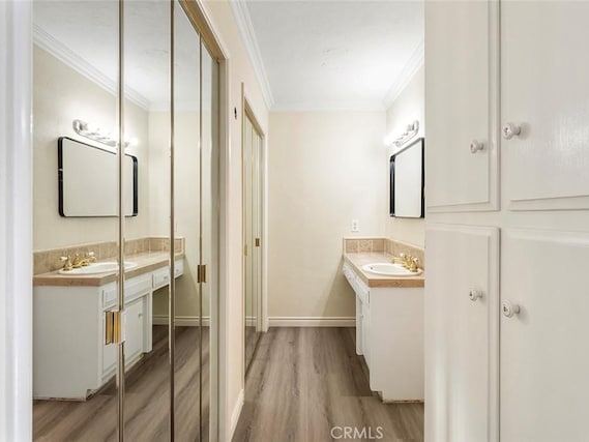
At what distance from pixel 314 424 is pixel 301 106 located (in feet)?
9.96

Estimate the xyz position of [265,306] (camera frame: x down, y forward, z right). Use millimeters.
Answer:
(948, 3548, -315)

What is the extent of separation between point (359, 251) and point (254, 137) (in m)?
1.69

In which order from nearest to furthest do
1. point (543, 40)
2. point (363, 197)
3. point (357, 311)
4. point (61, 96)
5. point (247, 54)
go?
point (543, 40) < point (61, 96) < point (247, 54) < point (357, 311) < point (363, 197)

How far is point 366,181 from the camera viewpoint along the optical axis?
360 cm

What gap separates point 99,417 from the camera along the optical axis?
2.59 feet

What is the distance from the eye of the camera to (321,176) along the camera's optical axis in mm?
3635

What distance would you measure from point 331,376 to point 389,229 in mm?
1639

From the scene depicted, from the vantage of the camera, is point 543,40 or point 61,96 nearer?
point 543,40

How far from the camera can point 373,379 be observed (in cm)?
219

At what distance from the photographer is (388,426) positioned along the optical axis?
1935 mm

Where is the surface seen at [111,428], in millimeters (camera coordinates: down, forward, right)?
(535, 842, -472)

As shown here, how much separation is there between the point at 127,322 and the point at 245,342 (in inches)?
73.3

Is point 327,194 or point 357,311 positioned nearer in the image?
point 357,311

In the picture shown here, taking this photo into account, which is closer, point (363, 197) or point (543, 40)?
point (543, 40)

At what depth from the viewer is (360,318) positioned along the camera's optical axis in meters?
2.74

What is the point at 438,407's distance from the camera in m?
0.96

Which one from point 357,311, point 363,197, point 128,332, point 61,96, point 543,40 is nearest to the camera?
point 543,40

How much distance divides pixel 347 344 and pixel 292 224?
1.40 meters

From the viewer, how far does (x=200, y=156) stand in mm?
1485

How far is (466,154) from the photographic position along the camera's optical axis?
31.8 inches

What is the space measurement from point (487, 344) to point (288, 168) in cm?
311

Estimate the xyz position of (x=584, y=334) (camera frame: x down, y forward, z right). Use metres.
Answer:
(0.17, 0.46, 0.43)
